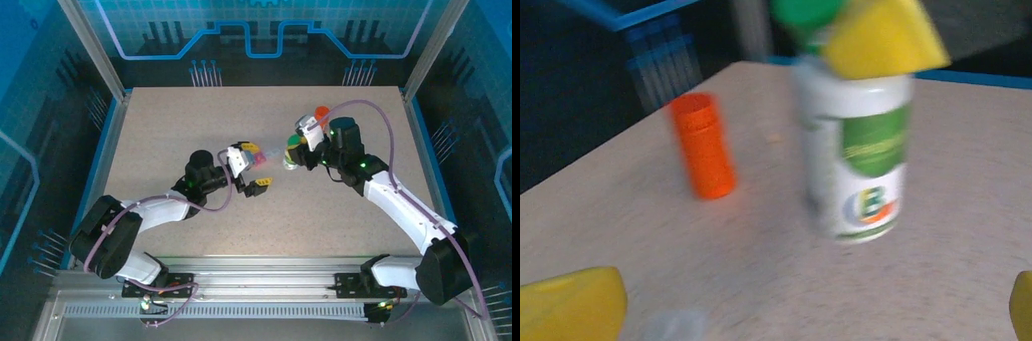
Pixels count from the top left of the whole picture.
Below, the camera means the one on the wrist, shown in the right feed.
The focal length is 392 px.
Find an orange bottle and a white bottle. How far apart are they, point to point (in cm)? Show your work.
Orange bottle: at (703, 146), depth ≈ 39.7 cm
White bottle: at (855, 158), depth ≈ 15.8 cm
Difference in the image plane ≈ 12.7 cm
Depth difference = 39.7 − 15.8 = 23.9 cm
Total distance = √(difference in the image plane² + depth difference²) = √(12.7² + 23.9²) = 27.1 cm
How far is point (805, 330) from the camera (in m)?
0.291
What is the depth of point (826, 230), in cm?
19.2
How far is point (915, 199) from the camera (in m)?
0.399
